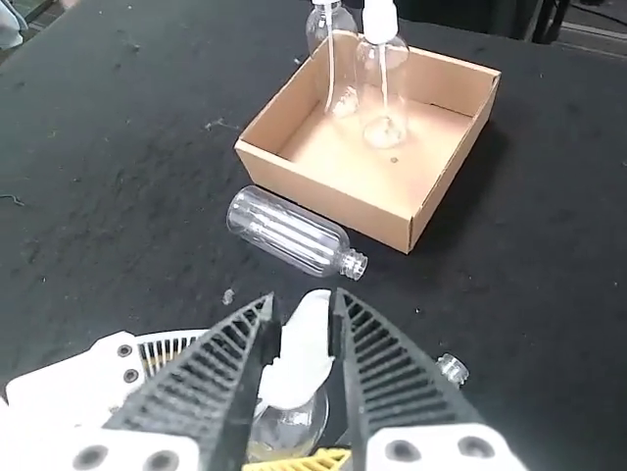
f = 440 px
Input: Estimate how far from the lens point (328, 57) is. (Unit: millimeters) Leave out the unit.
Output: 359
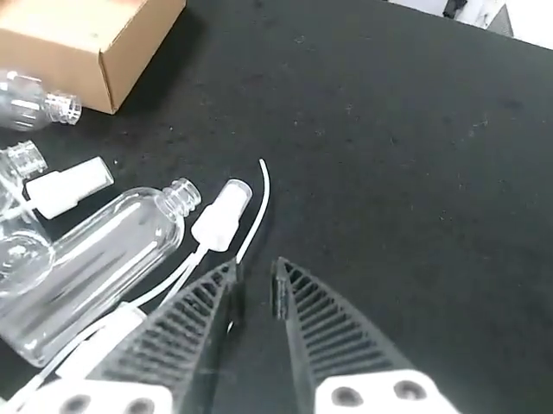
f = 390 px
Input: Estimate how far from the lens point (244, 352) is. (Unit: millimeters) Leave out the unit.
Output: 199
